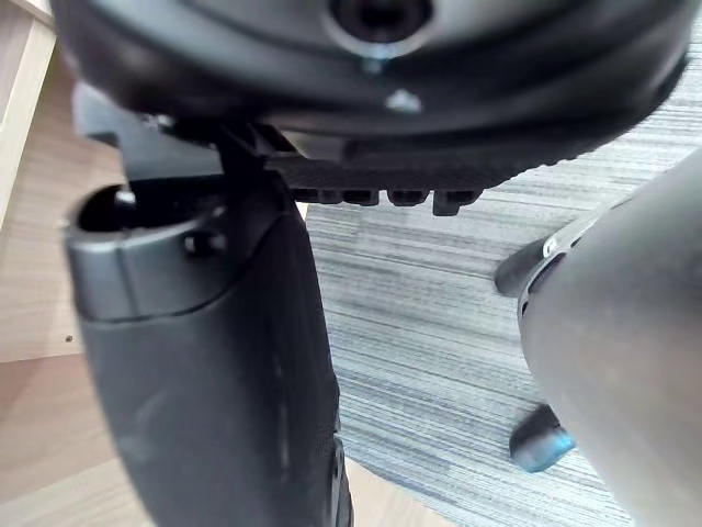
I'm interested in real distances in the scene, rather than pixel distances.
Pixel <652, 327> and pixel <397, 289> are 493 millimetres apart.
Of pixel <652, 327> and pixel <385, 439>, the more remote from the camera is pixel <385, 439>.
Relative to the camera, pixel <377, 448> sits at a depth of 593 millimetres.
The camera's distance to pixel <391, 377> comes out to 596 millimetres.
